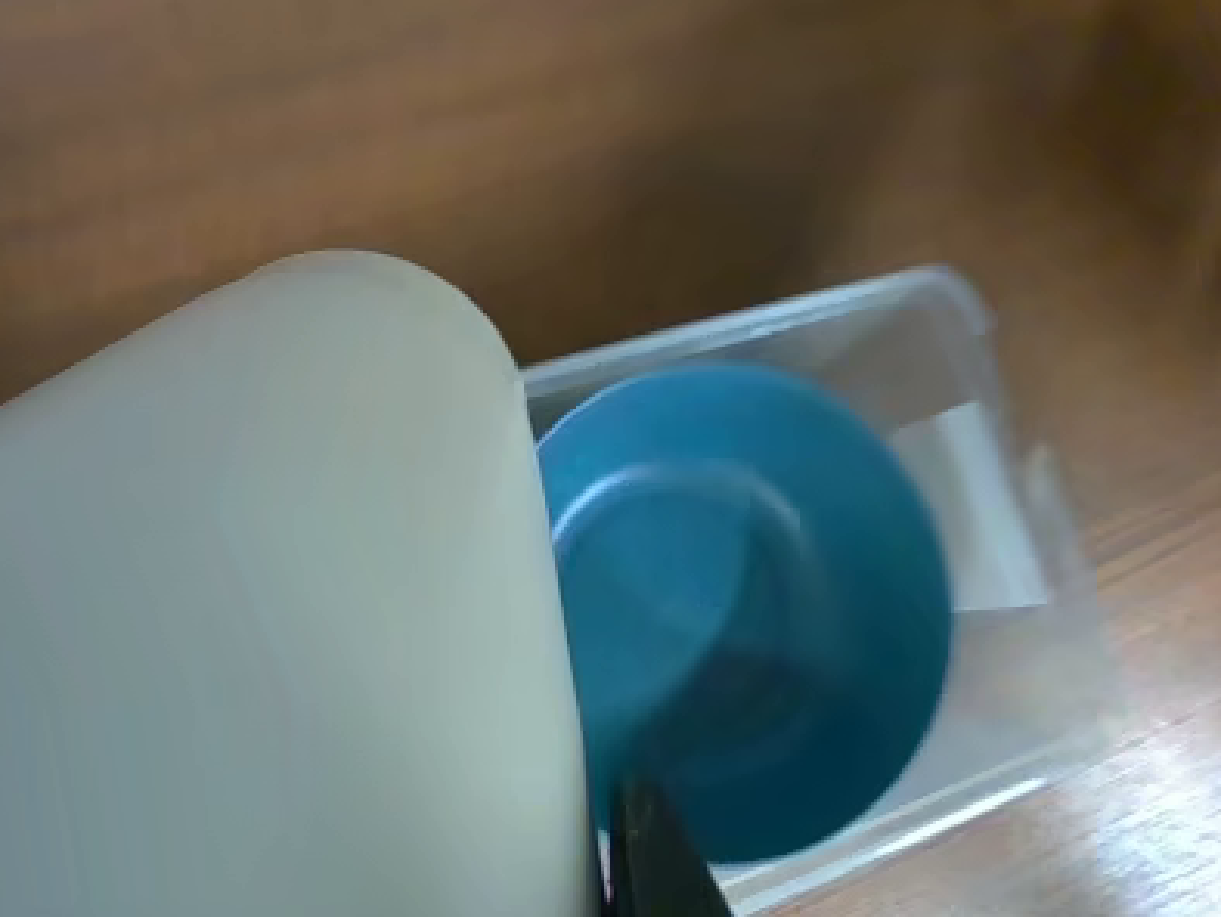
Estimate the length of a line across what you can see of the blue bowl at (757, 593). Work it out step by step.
Actual size ~ 16.6 cm
Edge pixels: (720, 365), (792, 849)
Size in pixels = sqrt((792 - 720)**2 + (849 - 365)**2) = 489 px
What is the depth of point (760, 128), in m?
0.479
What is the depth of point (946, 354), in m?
0.379
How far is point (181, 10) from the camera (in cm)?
43.5
